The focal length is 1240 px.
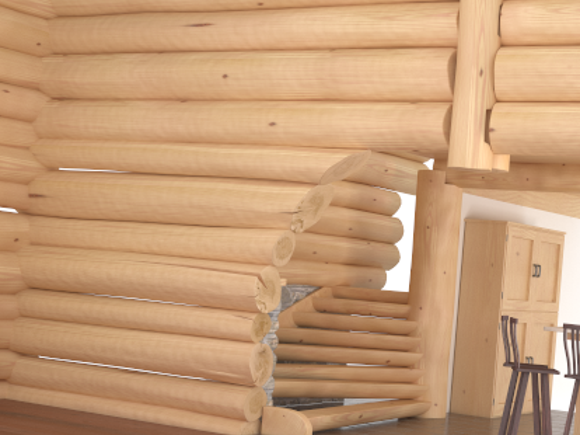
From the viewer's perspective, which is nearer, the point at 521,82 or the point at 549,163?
the point at 521,82

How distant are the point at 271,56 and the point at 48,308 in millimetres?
3655

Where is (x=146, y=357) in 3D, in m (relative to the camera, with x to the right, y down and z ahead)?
(-1.41, 1.38, 12.52)

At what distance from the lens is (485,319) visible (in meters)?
15.0

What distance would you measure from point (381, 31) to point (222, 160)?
81.2 inches

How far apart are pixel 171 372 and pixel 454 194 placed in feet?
13.7

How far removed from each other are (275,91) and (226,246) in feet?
5.10

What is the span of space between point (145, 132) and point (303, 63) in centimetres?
199

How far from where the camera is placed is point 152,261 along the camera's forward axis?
495 inches

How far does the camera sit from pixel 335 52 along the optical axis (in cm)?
1161

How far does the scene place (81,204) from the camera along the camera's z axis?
43.7 feet

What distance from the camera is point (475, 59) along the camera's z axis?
10603 mm

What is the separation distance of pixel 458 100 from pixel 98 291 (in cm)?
447

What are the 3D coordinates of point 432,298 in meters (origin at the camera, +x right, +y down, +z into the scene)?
(1.66, 0.94, 14.51)

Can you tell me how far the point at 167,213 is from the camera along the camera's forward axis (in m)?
12.7

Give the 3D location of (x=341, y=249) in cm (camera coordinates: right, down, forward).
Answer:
(62, 38, 1518)

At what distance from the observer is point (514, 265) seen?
1523cm

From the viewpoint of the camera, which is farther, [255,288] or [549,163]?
[549,163]

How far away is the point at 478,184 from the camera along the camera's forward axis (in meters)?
14.4

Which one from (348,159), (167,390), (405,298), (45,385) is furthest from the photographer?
(405,298)

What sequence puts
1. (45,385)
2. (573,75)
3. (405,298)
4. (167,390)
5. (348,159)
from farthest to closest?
(405,298) → (45,385) → (167,390) → (348,159) → (573,75)

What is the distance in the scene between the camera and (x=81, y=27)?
44.2 ft

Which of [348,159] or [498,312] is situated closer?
[348,159]
